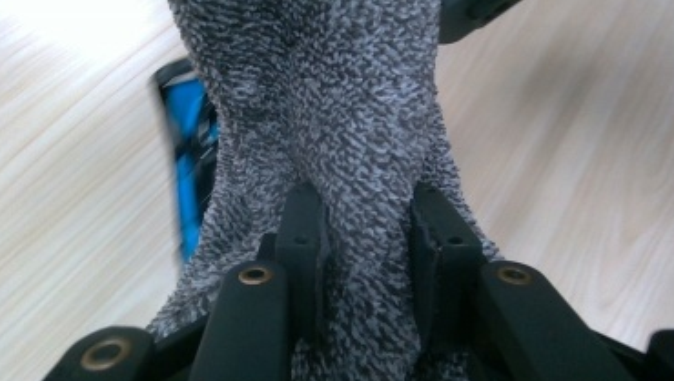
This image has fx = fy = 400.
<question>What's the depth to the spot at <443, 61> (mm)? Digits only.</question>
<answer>267</answer>
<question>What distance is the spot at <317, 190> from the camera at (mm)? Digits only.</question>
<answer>86</answer>
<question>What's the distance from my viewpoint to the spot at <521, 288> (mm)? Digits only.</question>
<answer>63</answer>
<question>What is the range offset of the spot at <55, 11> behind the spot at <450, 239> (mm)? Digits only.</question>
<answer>175</answer>
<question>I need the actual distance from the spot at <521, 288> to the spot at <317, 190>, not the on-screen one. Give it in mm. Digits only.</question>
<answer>43</answer>
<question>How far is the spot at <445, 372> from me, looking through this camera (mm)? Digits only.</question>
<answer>79</answer>
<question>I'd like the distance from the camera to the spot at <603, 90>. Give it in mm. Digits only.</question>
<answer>274</answer>
